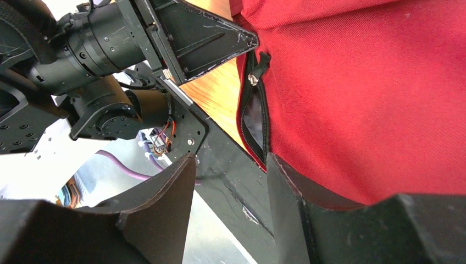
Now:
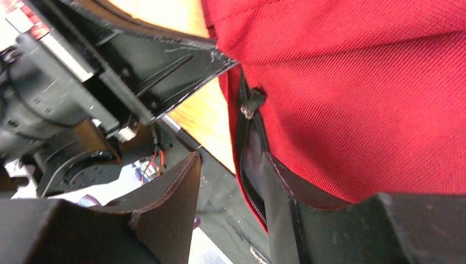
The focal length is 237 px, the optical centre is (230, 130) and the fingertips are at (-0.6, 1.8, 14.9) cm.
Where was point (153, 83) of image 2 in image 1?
[189, 51]
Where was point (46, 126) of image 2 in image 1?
[105, 63]
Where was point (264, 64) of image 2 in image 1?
[273, 28]
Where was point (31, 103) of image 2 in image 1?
[101, 41]
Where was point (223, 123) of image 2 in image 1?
[232, 98]
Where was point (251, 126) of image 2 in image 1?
[255, 90]
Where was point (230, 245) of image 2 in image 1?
[225, 207]
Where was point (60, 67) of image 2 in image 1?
[135, 13]
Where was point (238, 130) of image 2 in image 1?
[243, 95]
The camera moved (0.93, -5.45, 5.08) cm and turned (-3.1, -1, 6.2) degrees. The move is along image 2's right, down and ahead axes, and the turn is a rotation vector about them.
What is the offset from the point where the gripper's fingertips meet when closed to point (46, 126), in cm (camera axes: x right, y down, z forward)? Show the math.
Same point in image 1: (105, 63)
Lens distortion: small
Without the rotation = (105, 63) rotated by (3.1, 1, -6.2) degrees = (101, 64)
Shift in y = 64 - 126 = -62 px
Pixels from centre = 64 - 130 = -66 px
Depth = (focal length × move down - pixels from centre × move ahead) / shift = (237 × (-5.45) - (-66) × 5.08) / (-62) = (-1291.65 - (-335.28)) / (-62) = -956.37 / (-62) = 15.4 cm
Right of the camera = (x - centre x) × depth / focal length = (46 - 230) × 15.4 / 237 = -12.0 cm
Down from the camera = (y - centre y) × depth / focal length = (126 - 130) × 15.4 / 237 = -0.3 cm
From the fingertips = (right, down, depth) - fingertips = (-12.0, -0.3, 15.4) - (-0.6, 1.8, 14.9) = (-11.4, -2.1, 0.5) cm
Between the fingers? no
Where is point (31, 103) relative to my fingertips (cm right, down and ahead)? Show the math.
Same point in image 1: (101, 41)
Lens distortion: small
Without the rotation = (101, 41) rotated by (3.1, 1, -6.2) degrees = (94, 42)
Shift in x = 94 - 31 = 63 px
Pixels from centre = 94 - 230 = -136 px
Depth = (focal length × move right - pixels from centre × move ahead) / shift = (237 × 0.93 - (-136) × 5.08) / 63 = (220.41 - (-690.88)) / 63 = 911.29 / 63 = 14.5 cm
Right of the camera ≈ -12.4 cm
Down from the camera ≈ -1.7 cm
From the fingertips = (right, down, depth) - fingertips = (-12.4, -1.7, 14.5) - (-0.6, 1.8, 14.9) = (-11.8, -3.5, -0.4) cm
Between the fingers? no
